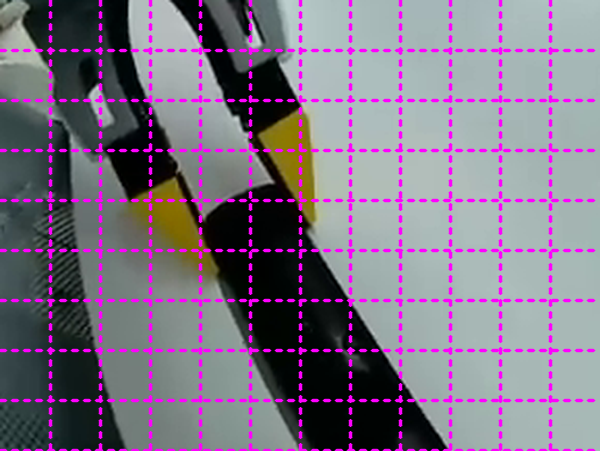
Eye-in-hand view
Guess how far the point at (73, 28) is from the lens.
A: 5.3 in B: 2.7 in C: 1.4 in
A: 5.3 in

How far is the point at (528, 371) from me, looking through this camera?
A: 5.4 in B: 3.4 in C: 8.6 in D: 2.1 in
A: 5.4 in

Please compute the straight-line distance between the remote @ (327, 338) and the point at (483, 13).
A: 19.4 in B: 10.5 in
B: 10.5 in

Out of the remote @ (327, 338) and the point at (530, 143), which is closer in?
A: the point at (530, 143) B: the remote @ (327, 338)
B: the remote @ (327, 338)

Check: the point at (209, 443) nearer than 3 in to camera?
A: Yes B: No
B: No

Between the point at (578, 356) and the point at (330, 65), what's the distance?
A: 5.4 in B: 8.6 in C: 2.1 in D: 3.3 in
B: 8.6 in

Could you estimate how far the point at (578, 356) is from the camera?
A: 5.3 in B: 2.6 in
A: 5.3 in

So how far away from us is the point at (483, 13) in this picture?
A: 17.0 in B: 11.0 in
B: 11.0 in

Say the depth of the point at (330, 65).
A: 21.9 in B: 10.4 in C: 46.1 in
B: 10.4 in

